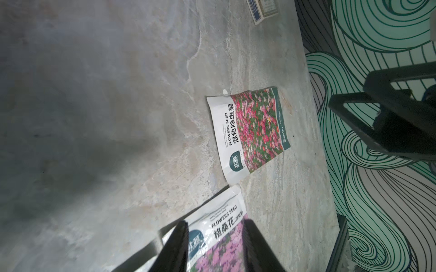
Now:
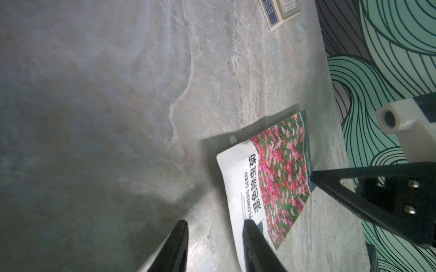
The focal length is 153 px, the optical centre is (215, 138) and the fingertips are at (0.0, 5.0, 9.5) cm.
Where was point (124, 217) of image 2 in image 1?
[162, 114]
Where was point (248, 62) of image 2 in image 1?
[238, 43]
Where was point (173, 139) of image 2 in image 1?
[188, 80]
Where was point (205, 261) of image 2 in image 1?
[205, 158]
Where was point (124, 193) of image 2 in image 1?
[162, 101]
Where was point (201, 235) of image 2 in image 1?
[203, 142]
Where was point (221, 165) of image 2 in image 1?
[209, 103]
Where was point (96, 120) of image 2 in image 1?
[150, 59]
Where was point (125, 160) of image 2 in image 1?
[163, 84]
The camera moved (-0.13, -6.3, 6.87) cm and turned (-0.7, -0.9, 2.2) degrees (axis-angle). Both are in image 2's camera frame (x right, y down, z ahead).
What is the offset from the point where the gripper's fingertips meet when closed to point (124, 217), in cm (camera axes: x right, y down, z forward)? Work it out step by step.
In image 1: (162, 114)
Lens distortion: small, but non-square pixels can throw off triangulation
Depth by eye ≈ 8.4 cm
Right of the camera ≈ -5.0 cm
Down from the camera ≈ 4.1 cm
From the fingertips = (right, down, depth) - fingertips = (-5.0, 4.1, 8.4) - (0.0, 5.0, 9.5) = (-5.0, -0.9, -1.1) cm
Is that point where the fingertips would close? maybe
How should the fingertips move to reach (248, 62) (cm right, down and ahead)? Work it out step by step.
In image 1: (238, 43)
Lens distortion: small, but non-square pixels can throw off triangulation
Depth by eye ≈ 15.6 cm
Right of the camera ≈ 3.4 cm
Down from the camera ≈ -7.3 cm
From the fingertips = (right, down, depth) - fingertips = (3.4, -7.3, 15.6) - (0.0, 5.0, 9.5) = (3.4, -12.3, 6.1) cm
Is that point where the fingertips would close? no
